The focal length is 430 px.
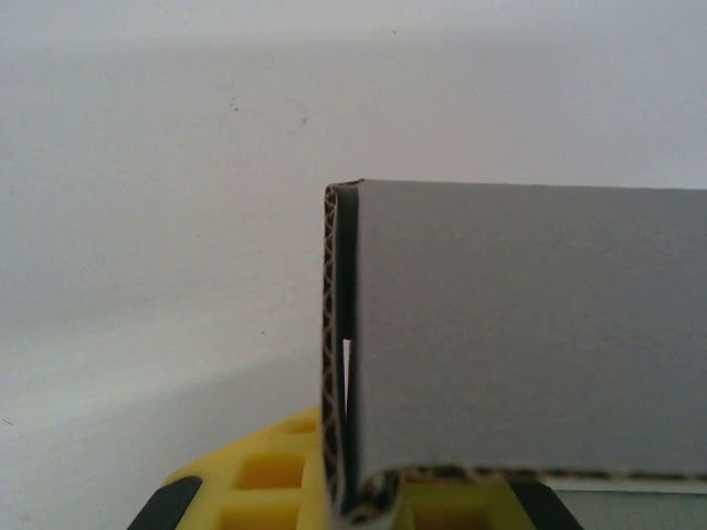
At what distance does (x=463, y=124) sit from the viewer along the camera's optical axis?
0.264 meters

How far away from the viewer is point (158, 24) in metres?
0.222

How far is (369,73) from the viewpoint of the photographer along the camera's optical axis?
0.827 feet

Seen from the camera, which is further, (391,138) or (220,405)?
(391,138)

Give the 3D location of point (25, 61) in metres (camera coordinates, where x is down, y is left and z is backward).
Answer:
(-0.095, 0.151, -0.200)

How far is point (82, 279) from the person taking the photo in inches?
7.41

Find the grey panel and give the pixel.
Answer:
[530, 330]

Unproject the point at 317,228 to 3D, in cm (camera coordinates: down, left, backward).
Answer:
(-1.9, 1.6, -22.3)

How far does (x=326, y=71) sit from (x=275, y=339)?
0.152 metres

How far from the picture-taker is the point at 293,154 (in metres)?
0.228

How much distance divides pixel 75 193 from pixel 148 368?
0.086 m

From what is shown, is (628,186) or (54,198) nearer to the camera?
(54,198)

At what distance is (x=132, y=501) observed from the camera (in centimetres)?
17.7

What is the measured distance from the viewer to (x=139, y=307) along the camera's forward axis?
19.3 cm

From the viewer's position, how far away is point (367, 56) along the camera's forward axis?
0.254 meters

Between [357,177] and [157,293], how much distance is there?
0.384 feet

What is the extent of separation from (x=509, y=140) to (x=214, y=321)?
20.7cm

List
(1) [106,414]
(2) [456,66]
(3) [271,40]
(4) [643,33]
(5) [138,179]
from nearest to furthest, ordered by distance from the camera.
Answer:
1. (1) [106,414]
2. (5) [138,179]
3. (3) [271,40]
4. (2) [456,66]
5. (4) [643,33]
